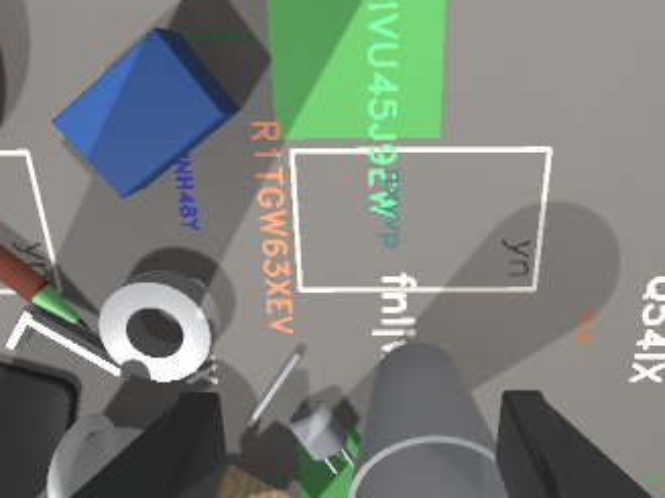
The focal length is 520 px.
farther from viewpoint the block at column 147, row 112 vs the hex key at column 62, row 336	The hex key
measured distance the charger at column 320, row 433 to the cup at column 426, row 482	7 cm
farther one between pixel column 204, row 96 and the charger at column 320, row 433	The charger at column 320, row 433
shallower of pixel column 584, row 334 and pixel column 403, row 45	Pixel column 403, row 45
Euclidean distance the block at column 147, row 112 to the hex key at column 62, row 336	15 cm
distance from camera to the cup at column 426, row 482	27 cm
